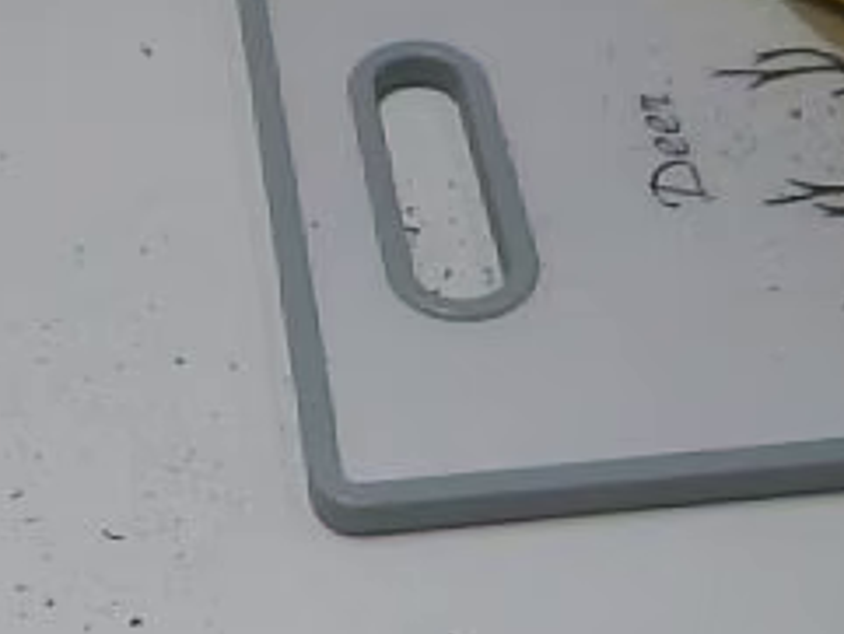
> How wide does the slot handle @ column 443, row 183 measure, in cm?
The slot handle @ column 443, row 183: about 4.1 centimetres.
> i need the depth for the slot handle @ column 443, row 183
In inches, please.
18.8 inches or so.
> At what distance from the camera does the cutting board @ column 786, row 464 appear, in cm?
About 40.9 centimetres.
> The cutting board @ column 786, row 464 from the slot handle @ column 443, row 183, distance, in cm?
12.7 centimetres
